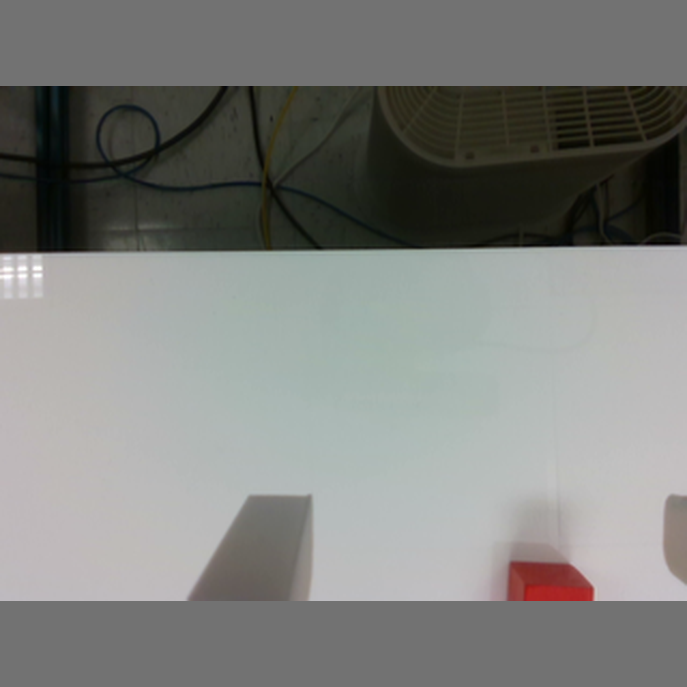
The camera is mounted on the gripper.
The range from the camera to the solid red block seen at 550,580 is 11 in.
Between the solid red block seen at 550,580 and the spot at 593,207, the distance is 43 in.
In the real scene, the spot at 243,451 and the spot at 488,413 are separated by 4 in, point to point.
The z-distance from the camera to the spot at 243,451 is 12 in.
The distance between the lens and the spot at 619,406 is 12 in.
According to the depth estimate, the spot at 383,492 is 12 in from the camera.
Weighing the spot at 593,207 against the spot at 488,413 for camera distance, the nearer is the spot at 488,413.
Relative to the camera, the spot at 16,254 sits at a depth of 12 in.
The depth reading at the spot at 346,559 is 12 in.
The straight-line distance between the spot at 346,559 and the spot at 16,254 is 8 in.
